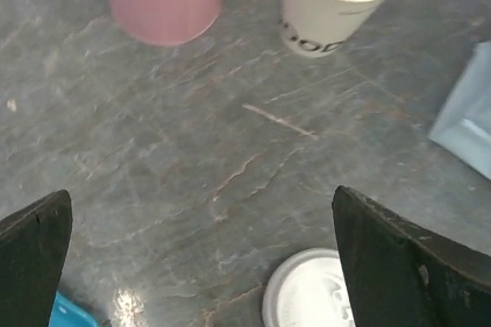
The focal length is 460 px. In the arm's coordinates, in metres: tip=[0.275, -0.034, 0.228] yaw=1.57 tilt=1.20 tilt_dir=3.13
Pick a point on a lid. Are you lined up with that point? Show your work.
Lid: pixel (307, 315)
Where the gripper would land, going straight down: (199, 255)
Offset right in the picture ≈ 0.080 m
Offset up in the picture ≈ -0.045 m
Picture right, in the arm's axes = (cos(yaw), sin(yaw)) = (cos(1.57), sin(1.57)) = (0.001, 1.000)
Picture up, in the arm's axes = (-sin(yaw), cos(yaw)) = (-1.000, 0.001)
Move = offset right · picture right + offset up · picture up = 0.080 · (0.001, 1.000) + (-0.045) · (-1.000, 0.001) = (0.045, 0.080) m
New position = tip + move = (0.275, -0.034) + (0.045, 0.080) = (0.320, 0.046) m
Distance to move = √(0.045² + 0.080²) = 0.092 m
Lined up (within 0.02 m)? 0.092 ≥ 0.02, so no
